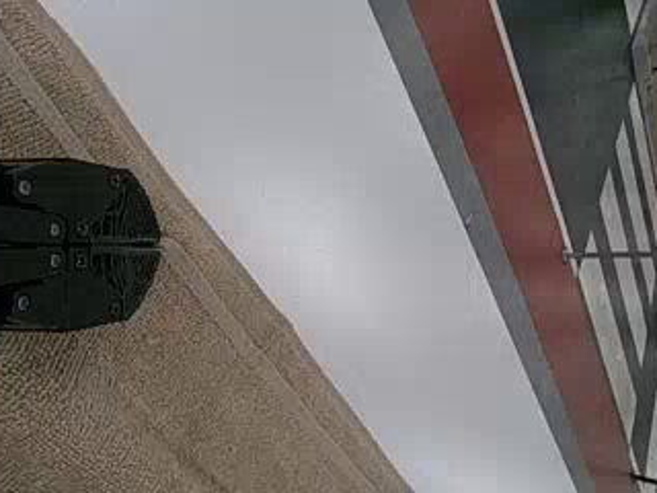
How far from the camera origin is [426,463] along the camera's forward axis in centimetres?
37.9

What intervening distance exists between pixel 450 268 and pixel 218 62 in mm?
271

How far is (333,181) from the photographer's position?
0.308 metres

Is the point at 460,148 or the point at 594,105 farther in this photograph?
the point at 594,105

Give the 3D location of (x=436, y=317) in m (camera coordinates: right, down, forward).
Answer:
(0.094, 0.062, 0.396)

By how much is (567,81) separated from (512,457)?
376.2cm

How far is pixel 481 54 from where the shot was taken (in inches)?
95.42

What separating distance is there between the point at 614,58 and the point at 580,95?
5.080 ft

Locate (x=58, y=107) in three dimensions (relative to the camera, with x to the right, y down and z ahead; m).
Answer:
(-0.115, -0.059, 0.183)

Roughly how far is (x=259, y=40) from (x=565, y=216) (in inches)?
138.57

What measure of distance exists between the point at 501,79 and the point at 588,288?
6.517ft

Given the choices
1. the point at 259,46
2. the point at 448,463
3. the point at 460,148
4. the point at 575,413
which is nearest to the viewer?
the point at 259,46

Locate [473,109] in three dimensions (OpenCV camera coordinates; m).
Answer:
(0.743, -0.705, 2.319)

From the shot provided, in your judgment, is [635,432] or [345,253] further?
[635,432]

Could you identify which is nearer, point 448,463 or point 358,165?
point 358,165

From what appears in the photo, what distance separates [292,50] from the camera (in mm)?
282

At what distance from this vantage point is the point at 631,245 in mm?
4781

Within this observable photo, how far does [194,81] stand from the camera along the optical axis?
232 mm

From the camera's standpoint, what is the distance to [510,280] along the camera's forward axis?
8.410ft

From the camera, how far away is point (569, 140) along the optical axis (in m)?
3.466

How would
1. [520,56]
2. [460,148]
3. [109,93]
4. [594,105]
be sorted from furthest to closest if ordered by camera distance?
1. [594,105]
2. [520,56]
3. [460,148]
4. [109,93]

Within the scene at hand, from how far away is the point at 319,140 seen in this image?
0.299 metres

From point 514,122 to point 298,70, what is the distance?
2.758 metres
